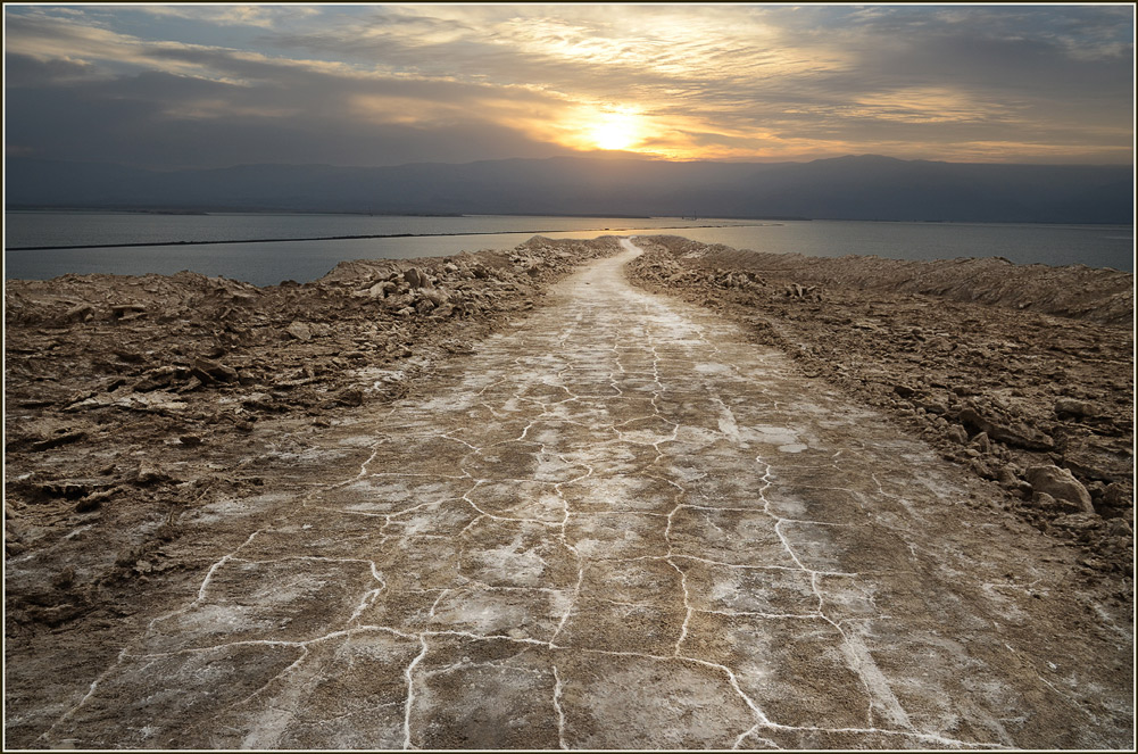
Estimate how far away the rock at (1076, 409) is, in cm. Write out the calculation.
Endpoints: (1054, 406), (1099, 411)
Actual size ≈ 38.4 cm
Size in the image = √((1099 − 1054)² + (411 − 406)²) = 45 px
Focal length ≈ 640 px
Distance from the camera = focal length × actual size ÷ size in the image = 640 × 38.4 ÷ 45 = 546.1 cm
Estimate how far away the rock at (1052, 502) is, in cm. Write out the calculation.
Endpoints: (1032, 499), (1077, 508)
Actual size ≈ 28.1 cm
Size in the image = √((1077 − 1032)² + (508 − 499)²) = 46 px
Distance from the camera = focal length × actual size ÷ size in the image = 640 × 28.1 ÷ 46 = 391.0 cm
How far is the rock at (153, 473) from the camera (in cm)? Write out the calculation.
Endpoints: (135, 478), (172, 478)
Actual size ≈ 22.7 cm
Size in the image = 172 − 135 = 37 px
Distance from the camera = focal length × actual size ÷ size in the image = 640 × 22.7 ÷ 37 = 392.6 cm
